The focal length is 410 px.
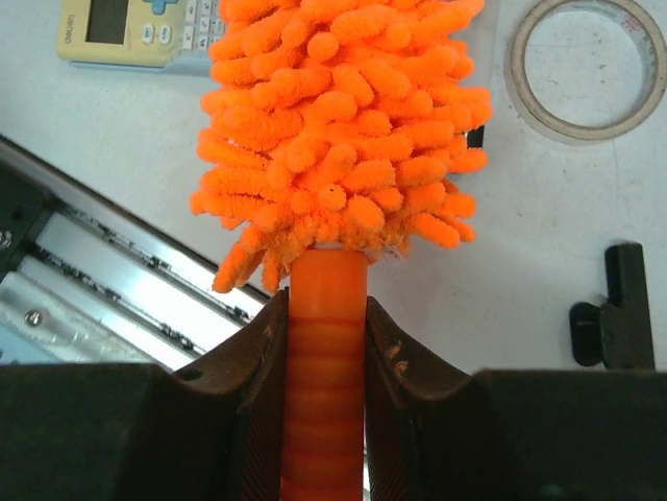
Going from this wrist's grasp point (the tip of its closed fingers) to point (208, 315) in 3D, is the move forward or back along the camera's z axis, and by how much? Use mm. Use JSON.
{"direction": "forward", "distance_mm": 88}

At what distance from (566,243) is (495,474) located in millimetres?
241

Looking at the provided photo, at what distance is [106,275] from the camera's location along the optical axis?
24.1cm

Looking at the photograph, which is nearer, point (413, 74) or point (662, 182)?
point (413, 74)

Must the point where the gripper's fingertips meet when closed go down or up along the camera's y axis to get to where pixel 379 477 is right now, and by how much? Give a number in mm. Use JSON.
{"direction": "down", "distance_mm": 28}

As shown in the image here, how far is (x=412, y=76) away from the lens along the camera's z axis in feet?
0.390

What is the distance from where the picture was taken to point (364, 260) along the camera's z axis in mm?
127

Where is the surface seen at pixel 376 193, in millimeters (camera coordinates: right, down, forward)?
(13, -17, 118)

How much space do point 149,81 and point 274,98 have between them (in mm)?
179

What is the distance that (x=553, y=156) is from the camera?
24.4 centimetres

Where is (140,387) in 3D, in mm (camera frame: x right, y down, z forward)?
(-17, 12, 36)

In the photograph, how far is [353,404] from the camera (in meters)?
0.117

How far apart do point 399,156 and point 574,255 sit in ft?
0.580

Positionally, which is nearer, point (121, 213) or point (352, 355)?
point (352, 355)

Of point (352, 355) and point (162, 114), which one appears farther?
point (162, 114)

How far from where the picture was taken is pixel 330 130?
117 millimetres

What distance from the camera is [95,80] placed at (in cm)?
25.1

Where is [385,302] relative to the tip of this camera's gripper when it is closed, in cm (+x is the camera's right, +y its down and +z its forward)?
(3.2, 1.0, 9.0)

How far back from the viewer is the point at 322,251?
122mm

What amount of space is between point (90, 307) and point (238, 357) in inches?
7.65

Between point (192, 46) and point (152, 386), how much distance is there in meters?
0.245

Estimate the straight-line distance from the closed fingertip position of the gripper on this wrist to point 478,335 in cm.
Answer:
12.6

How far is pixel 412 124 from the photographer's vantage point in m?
0.120

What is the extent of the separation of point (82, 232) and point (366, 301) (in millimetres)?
198

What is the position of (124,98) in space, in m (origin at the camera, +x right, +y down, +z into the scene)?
(-0.127, -0.095, 0.250)
